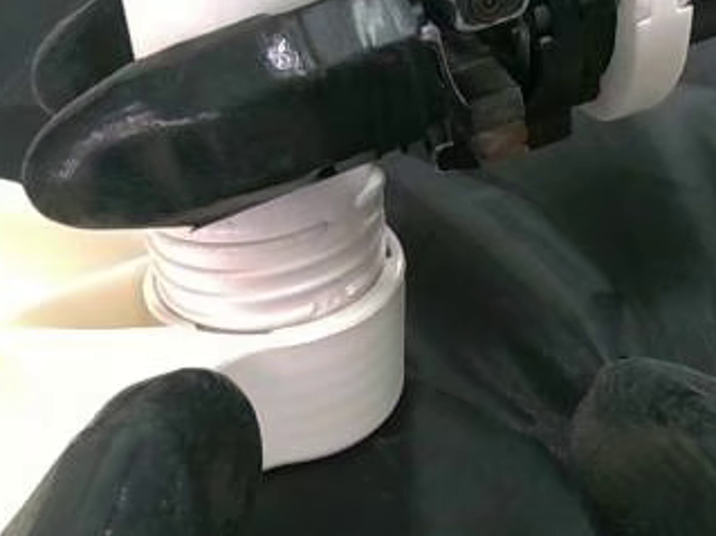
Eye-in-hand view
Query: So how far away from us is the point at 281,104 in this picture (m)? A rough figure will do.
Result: 0.13 m
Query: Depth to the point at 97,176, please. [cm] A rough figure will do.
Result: 13 cm
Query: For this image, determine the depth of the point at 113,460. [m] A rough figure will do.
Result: 0.07 m
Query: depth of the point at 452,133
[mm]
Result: 147 mm
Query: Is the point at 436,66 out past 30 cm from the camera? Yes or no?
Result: no
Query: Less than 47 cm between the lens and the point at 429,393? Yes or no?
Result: yes
